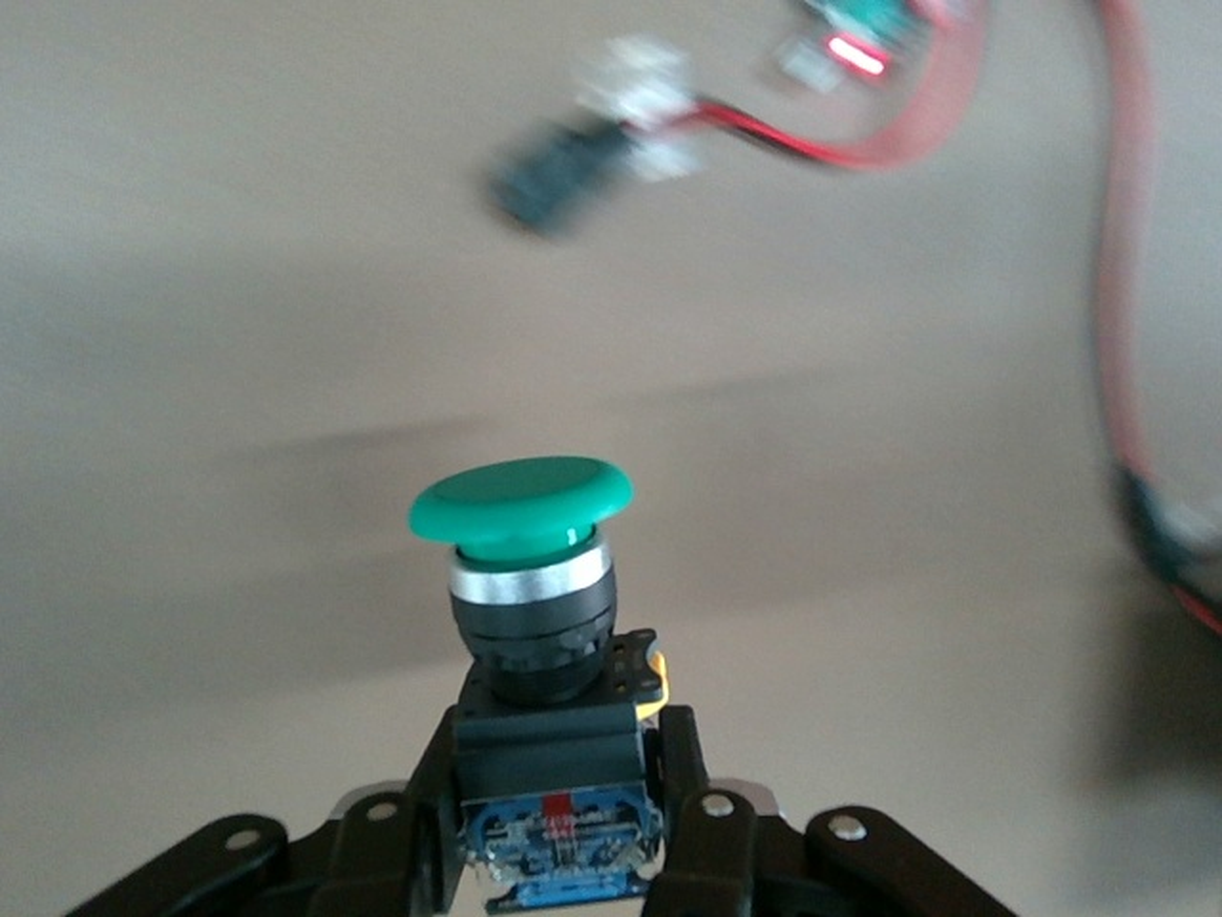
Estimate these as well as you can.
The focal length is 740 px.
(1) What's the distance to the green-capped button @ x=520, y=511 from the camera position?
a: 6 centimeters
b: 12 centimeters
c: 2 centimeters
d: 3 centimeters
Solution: b
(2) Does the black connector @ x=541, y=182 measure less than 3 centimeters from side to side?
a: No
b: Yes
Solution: b
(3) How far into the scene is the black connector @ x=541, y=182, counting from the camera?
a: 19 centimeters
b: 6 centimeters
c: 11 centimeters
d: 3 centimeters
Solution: a
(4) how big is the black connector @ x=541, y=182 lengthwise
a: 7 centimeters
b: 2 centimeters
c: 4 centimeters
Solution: c
